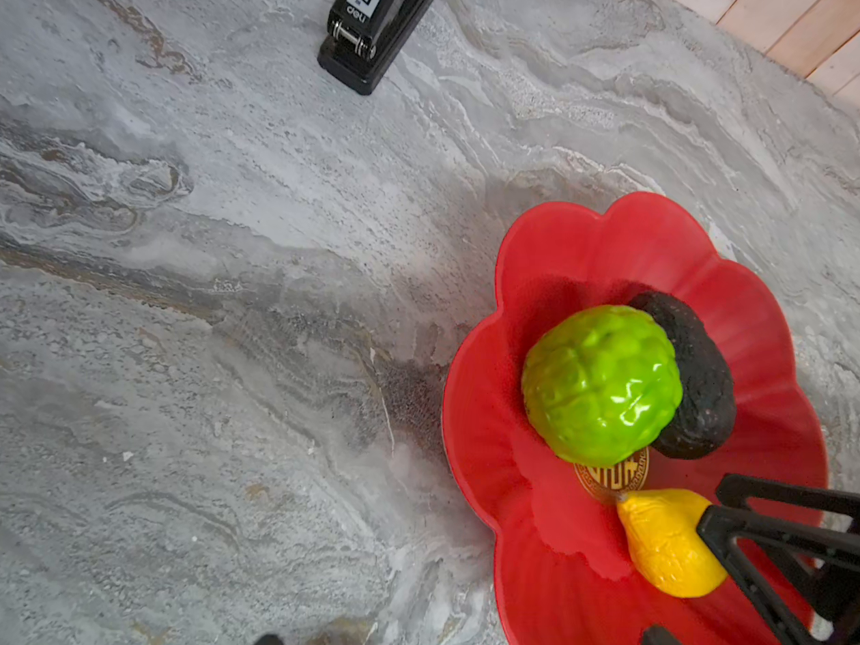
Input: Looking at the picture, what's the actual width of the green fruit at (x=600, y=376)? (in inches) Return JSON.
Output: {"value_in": 2.9}
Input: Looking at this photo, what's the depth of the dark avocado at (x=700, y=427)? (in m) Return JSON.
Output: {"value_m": 0.242}
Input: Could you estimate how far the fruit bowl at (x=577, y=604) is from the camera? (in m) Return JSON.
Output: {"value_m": 0.226}
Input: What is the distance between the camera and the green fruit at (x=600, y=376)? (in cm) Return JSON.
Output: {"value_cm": 20.6}
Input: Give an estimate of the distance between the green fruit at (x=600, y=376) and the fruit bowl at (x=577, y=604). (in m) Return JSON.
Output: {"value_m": 0.106}
